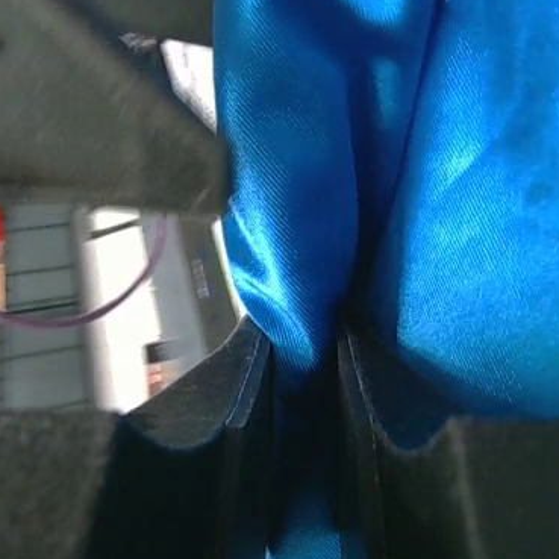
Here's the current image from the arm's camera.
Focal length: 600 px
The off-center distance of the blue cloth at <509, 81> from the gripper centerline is 33 mm right.
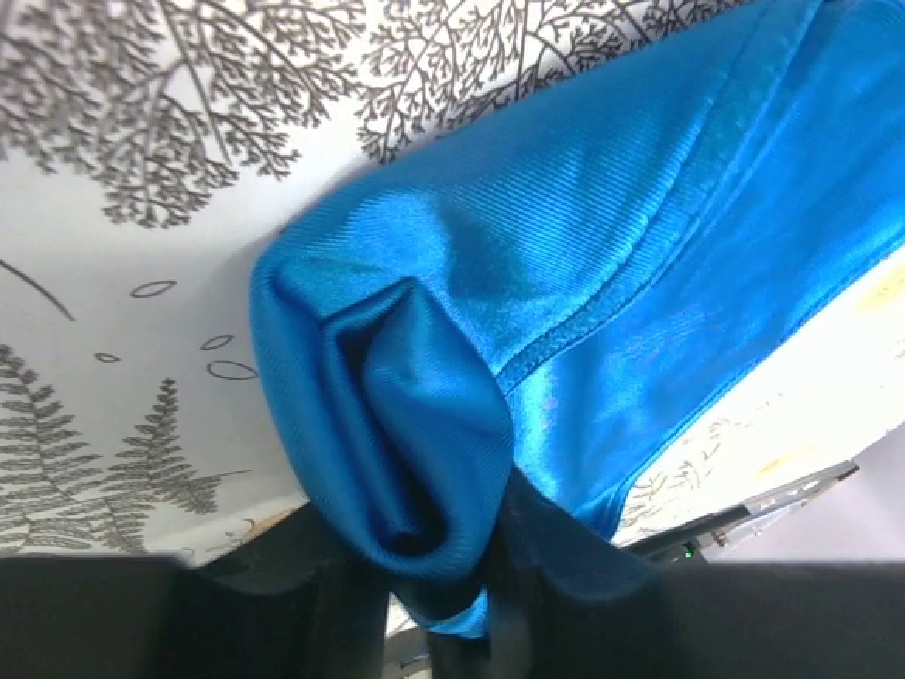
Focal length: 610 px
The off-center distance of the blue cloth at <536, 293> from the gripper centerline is 19 mm right.
